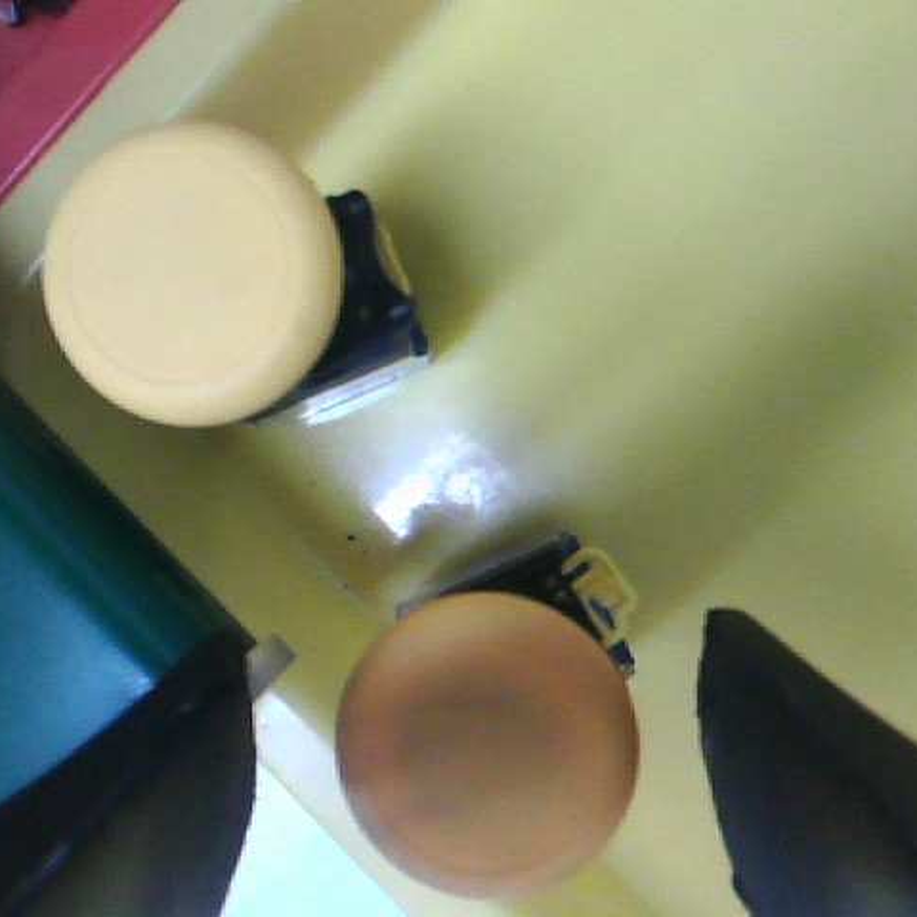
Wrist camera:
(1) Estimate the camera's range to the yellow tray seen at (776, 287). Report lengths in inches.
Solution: I'd estimate 7.4 in.
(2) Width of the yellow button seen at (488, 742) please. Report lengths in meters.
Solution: Approximately 0.038 m.
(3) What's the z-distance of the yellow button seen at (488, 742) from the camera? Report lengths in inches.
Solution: Depth: 4.4 in.
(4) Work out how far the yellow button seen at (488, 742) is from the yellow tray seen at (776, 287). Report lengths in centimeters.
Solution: That's roughly 11.6 cm.
